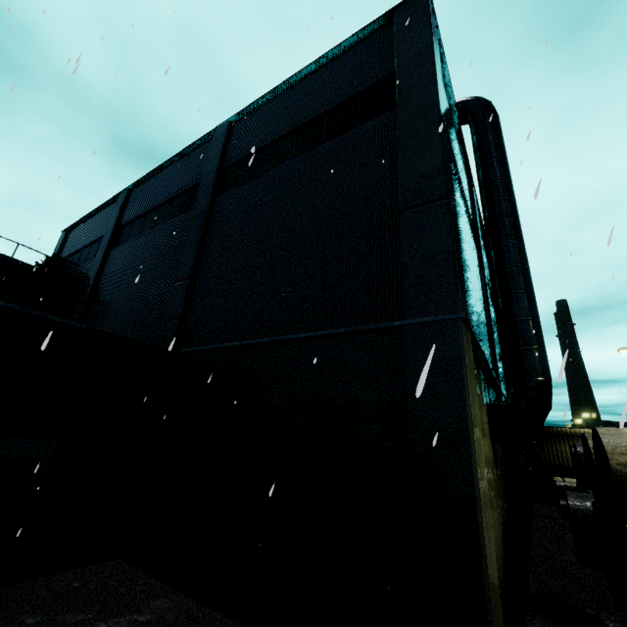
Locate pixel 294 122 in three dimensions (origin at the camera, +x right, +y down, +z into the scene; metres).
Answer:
(-0.65, -6.44, 10.59)

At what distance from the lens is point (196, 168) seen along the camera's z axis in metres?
13.7

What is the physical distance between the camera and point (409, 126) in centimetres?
734

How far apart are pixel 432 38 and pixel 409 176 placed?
4.35 meters

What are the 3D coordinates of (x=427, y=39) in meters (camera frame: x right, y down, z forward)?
(2.94, -7.04, 8.06)

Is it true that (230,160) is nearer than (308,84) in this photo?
No

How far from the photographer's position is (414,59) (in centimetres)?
806

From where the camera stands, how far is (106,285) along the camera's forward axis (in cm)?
1465

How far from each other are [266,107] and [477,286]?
1048 centimetres

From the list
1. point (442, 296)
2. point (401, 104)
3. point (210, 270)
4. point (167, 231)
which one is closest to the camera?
point (442, 296)

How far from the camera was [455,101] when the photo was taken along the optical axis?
38.3ft

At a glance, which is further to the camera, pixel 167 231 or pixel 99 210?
pixel 99 210

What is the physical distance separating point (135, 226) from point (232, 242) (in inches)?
337

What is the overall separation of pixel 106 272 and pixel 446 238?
15.7m

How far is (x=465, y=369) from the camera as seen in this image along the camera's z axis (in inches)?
192

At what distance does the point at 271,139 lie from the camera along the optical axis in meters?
11.0

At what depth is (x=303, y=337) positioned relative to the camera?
22.5 ft

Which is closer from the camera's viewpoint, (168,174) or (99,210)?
(168,174)

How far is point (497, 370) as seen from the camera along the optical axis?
11.6 m

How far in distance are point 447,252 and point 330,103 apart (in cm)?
710

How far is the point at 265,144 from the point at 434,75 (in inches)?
232

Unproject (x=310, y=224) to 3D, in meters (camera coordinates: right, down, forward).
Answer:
(-0.09, -2.36, 8.34)

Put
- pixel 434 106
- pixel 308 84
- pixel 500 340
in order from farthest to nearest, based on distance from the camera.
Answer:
pixel 500 340
pixel 308 84
pixel 434 106
